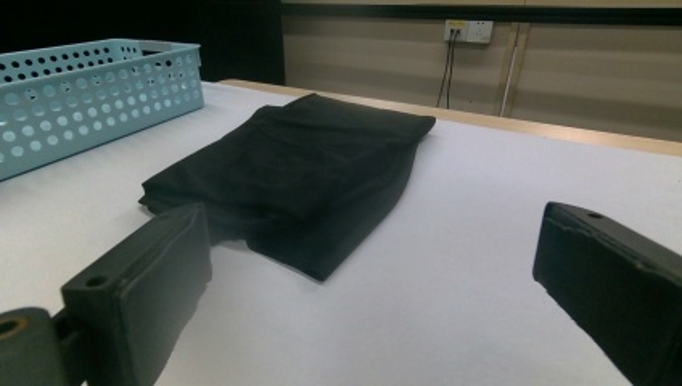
[request] quick check: the dark folded cloth at (301,171) or the power socket at (470,29) closer to cam?
[reply] The dark folded cloth.
[request] quick check: point (507,137) or point (425,216) closer to cam?
[reply] Point (425,216).
[request] quick check: point (612,16) or point (518,179) closer to cam?
[reply] Point (518,179).
